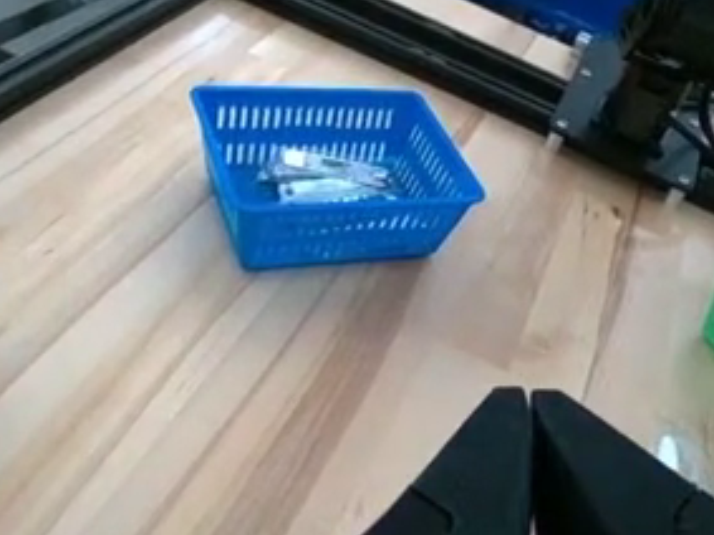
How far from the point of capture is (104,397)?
15.64 inches

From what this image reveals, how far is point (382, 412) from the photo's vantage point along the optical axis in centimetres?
42.5

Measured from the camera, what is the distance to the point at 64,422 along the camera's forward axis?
383 millimetres

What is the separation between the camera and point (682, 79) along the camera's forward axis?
60.3 cm

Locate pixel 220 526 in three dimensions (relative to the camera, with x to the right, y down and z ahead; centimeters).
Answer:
(-5.8, 11.3, 36.1)

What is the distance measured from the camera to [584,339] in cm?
49.9

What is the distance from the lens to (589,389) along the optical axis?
469 mm

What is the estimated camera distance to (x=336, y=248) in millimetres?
483

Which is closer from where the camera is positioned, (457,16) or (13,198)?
(13,198)

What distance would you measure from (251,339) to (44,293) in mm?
105

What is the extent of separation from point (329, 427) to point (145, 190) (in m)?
0.195

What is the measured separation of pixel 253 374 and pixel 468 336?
0.130 metres

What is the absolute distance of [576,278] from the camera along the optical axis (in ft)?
1.773

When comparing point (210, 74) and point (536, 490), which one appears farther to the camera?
point (210, 74)

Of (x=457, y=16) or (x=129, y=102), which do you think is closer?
(x=129, y=102)

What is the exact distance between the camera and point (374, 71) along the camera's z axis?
0.677 m

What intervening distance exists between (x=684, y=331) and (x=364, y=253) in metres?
0.222

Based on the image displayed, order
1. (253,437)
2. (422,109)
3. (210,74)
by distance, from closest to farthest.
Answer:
(253,437) → (422,109) → (210,74)

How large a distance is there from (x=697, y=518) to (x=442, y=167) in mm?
464

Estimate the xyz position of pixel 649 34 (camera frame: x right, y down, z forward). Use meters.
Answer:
(0.215, -0.172, 0.583)

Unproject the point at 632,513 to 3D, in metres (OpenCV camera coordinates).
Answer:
(0.024, 0.021, 0.067)

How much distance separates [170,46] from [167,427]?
34.2 cm

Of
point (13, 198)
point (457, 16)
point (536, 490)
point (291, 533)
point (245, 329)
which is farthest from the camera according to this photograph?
point (457, 16)
